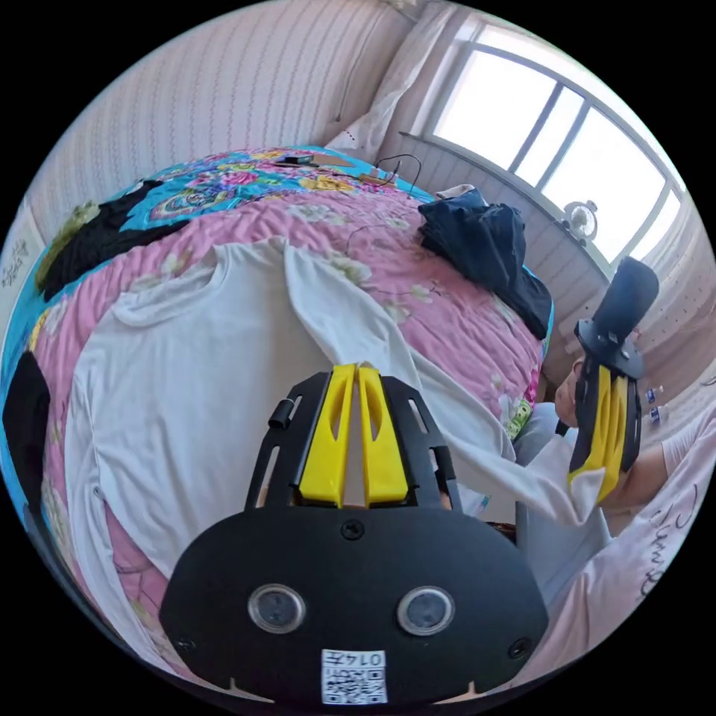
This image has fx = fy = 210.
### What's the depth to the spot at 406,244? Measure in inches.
It's roughly 25.2 inches from the lens.

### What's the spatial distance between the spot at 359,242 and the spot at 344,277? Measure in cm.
approx 17.6 centimetres

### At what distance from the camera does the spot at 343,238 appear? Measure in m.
0.552 metres, roughly.

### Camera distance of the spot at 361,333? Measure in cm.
39.7 centimetres from the camera.

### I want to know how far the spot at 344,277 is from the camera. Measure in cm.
It's about 48.2 centimetres away.

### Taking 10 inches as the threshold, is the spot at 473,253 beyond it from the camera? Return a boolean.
True

